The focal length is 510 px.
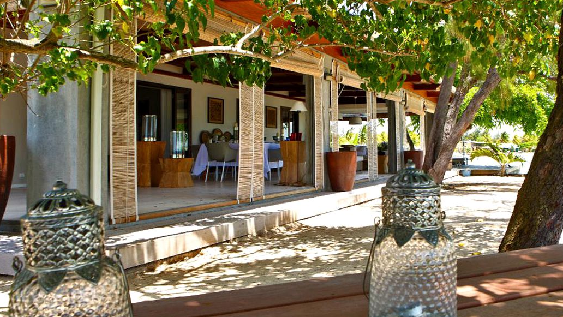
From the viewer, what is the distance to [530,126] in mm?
20382

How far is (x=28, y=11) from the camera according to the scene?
2792mm

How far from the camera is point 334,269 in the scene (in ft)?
13.9

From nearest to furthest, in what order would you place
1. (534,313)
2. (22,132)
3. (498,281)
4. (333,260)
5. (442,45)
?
(534,313) → (498,281) → (442,45) → (333,260) → (22,132)

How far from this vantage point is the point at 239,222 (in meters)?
5.54

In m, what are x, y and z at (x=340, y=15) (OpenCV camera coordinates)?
(0.49, -1.20, 4.32)

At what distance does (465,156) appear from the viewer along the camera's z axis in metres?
21.1

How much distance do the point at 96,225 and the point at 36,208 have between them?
0.08 m

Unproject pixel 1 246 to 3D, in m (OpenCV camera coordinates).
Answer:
(-2.15, 0.67, 3.97)

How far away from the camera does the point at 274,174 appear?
12.3 m

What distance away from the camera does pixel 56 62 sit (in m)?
2.63

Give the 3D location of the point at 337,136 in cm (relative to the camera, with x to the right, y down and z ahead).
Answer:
(105, -42, 955)

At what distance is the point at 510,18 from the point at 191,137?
26.3 feet

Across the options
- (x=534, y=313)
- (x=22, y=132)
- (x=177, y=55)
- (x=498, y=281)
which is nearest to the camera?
(x=534, y=313)

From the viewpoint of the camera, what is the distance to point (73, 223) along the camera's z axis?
0.65m

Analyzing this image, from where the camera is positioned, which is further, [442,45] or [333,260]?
[333,260]

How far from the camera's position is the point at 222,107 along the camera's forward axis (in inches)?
495

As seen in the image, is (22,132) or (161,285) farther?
(22,132)

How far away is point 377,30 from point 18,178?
6866 millimetres

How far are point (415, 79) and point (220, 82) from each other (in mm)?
10959

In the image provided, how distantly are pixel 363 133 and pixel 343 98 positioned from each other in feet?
26.4

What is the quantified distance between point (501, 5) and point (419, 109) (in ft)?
39.3

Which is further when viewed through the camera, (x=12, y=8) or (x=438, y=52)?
(x=12, y=8)
